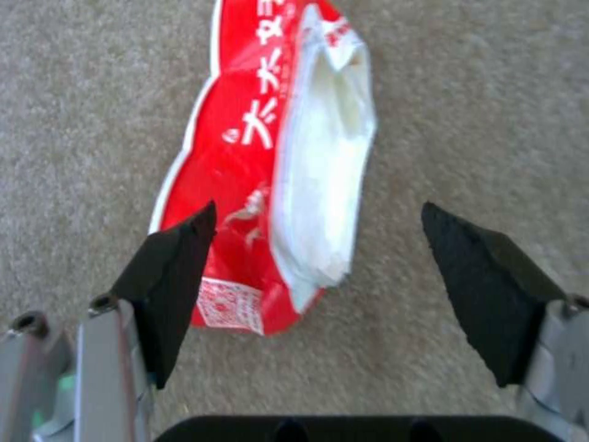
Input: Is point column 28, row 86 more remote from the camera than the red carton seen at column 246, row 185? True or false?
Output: True.
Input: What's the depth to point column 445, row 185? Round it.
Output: 6 inches.
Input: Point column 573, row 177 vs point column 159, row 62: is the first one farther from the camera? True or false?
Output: False.
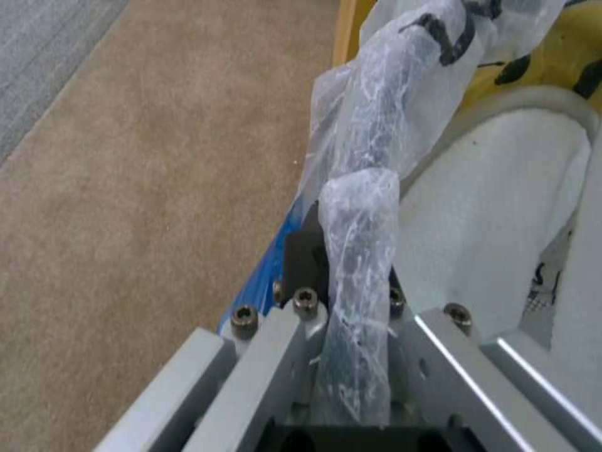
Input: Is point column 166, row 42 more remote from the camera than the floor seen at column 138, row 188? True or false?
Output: True.
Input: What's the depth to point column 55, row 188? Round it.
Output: 20 inches.
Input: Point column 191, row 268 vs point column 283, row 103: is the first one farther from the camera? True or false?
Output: False.
